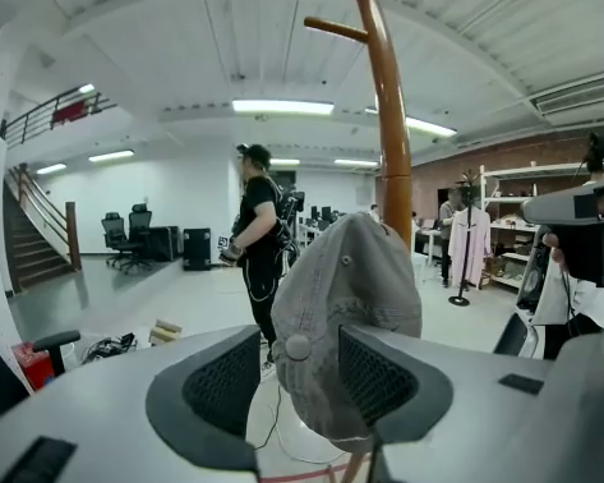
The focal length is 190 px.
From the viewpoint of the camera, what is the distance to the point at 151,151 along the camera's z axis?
3131 millimetres

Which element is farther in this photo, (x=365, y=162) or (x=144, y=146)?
(x=365, y=162)

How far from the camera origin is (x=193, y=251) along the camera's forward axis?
3.639m

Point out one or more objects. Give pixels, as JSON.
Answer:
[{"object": "cap", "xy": [345, 293]}]

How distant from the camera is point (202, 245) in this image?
3.668 metres

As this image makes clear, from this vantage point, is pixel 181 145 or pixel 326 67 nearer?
pixel 326 67

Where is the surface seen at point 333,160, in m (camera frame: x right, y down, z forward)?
(0.798, -2.021, 4.522)

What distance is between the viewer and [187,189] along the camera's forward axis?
11.334ft

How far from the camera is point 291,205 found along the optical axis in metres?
1.193

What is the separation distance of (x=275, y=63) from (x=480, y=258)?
11.342 feet

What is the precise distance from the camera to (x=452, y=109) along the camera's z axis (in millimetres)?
2142

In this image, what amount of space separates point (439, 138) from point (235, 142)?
4.080 meters

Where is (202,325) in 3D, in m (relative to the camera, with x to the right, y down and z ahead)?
(-1.073, 0.914, 1.867)

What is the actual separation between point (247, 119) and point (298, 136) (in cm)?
121.7

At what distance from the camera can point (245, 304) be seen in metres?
2.366

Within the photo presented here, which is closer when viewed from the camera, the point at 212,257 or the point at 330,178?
the point at 212,257

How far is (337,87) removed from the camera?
80.74 inches

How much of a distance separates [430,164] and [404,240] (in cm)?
504.3
